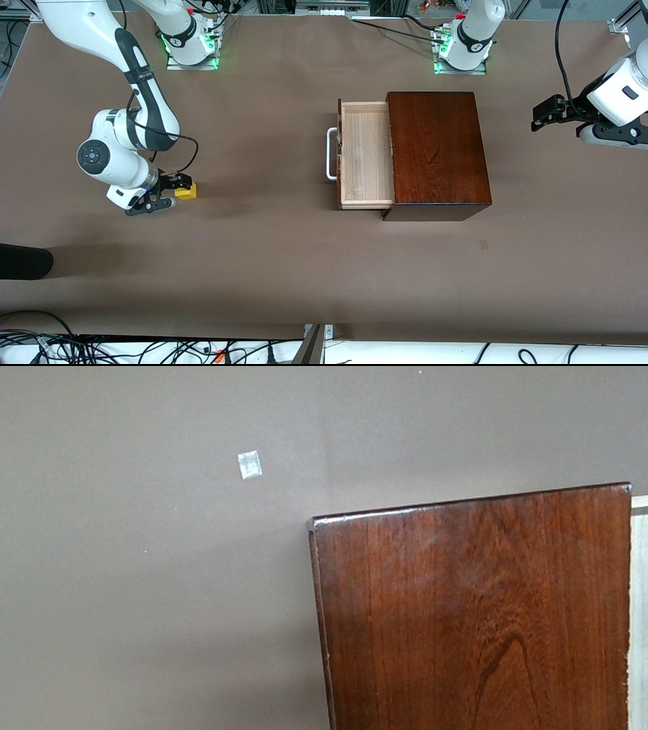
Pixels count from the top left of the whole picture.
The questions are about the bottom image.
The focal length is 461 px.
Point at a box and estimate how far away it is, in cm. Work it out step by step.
Location: (478, 678)
Endpoints: (328, 705), (627, 672)
Size in the image = sqrt((627 - 328)^2 + (705 - 672)^2) = 301 px
Actual size ≈ 25.7 cm
Distance = focal length * actual size / size in the image = 461 * 25.7 / 301 = 39.4 cm
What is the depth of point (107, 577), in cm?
56.4
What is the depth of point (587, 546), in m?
0.369
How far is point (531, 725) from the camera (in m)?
0.395
